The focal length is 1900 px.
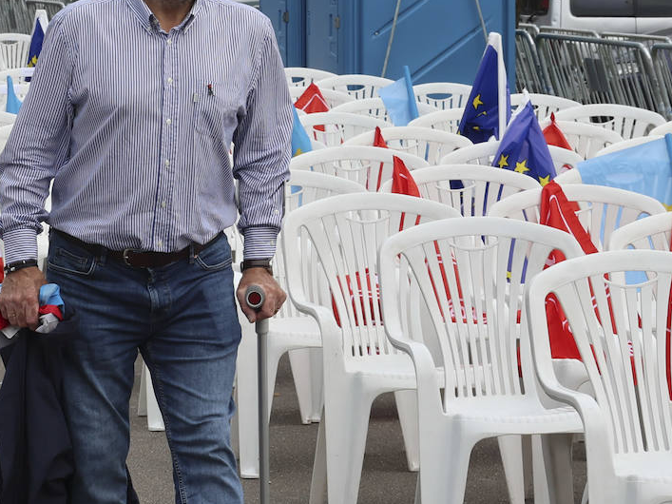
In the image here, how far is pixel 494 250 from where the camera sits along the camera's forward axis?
19.8 feet

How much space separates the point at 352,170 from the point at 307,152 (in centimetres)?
23

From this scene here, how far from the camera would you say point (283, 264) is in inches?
277

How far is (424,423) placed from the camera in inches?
221

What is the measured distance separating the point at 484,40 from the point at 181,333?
9.51 meters

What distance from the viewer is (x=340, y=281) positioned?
6.52 m

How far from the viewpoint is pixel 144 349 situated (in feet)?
15.2

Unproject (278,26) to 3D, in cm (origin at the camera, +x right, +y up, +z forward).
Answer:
(-47, 183, 1547)

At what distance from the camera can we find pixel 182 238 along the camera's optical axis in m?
4.45

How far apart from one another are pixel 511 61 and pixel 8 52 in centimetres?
565

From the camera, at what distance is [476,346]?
19.1 feet

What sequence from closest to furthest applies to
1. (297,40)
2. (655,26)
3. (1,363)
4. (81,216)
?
(81,216) → (1,363) → (297,40) → (655,26)

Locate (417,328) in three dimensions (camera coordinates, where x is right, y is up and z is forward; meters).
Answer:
(0.27, -0.25, 6.20)

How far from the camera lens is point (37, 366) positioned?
4499 millimetres

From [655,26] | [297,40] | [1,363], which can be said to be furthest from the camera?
[655,26]

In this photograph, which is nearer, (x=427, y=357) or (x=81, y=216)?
(x=81, y=216)

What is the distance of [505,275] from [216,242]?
1650 millimetres

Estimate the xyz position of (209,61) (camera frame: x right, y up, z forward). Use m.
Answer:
(-0.29, 0.44, 4.42)

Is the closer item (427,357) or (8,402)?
(8,402)

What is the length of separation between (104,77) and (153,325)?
0.61 metres

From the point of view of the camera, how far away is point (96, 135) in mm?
4401

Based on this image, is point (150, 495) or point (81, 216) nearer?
point (81, 216)

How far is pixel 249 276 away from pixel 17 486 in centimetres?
75
